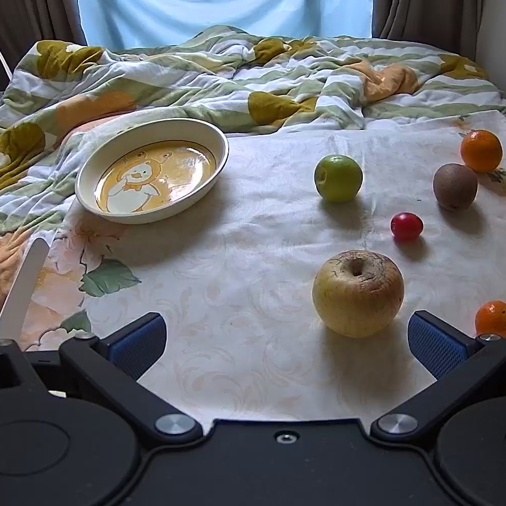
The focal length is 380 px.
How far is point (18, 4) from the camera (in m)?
1.039
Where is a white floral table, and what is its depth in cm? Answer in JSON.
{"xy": [235, 281], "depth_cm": 34.4}
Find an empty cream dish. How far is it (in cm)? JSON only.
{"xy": [152, 176], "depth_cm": 44.9}
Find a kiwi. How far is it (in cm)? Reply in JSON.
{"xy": [454, 186], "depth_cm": 37.8}
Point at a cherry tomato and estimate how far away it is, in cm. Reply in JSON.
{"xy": [407, 225], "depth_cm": 35.9}
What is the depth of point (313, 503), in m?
0.044
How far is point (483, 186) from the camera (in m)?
0.425
